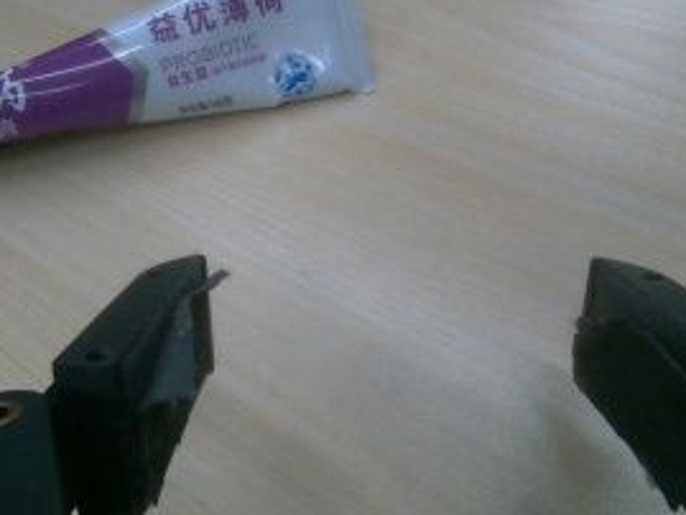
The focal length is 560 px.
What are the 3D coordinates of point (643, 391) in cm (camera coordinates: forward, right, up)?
(7.9, 4.3, -1.9)

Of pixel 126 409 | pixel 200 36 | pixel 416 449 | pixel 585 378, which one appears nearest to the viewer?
pixel 126 409

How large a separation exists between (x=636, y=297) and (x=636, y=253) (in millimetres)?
60

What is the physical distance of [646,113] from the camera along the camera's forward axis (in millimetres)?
152

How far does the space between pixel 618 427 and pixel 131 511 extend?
71mm

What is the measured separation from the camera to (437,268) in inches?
5.52

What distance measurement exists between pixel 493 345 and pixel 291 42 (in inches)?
4.03

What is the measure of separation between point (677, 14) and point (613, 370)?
13.6cm

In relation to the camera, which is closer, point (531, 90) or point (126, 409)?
point (126, 409)

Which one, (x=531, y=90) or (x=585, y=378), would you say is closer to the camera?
(x=585, y=378)

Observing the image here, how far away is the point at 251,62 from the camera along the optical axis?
0.162 meters

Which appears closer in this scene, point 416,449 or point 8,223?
point 416,449

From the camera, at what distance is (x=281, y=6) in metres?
0.157

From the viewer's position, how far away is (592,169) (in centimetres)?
14.7

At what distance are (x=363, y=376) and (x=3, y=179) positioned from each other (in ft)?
0.446

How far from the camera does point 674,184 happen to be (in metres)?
0.141

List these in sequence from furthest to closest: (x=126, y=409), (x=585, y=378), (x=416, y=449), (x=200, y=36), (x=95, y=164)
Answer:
(x=95, y=164) → (x=200, y=36) → (x=416, y=449) → (x=585, y=378) → (x=126, y=409)

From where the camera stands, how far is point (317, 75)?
0.166m

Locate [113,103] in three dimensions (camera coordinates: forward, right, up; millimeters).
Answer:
(160, -67, 45)

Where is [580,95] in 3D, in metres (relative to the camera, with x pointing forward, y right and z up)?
(0.159, 0.068, 0.047)

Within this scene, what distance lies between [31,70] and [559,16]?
0.160 metres

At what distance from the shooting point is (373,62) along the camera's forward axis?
17.8 cm

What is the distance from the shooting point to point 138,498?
6.6 cm
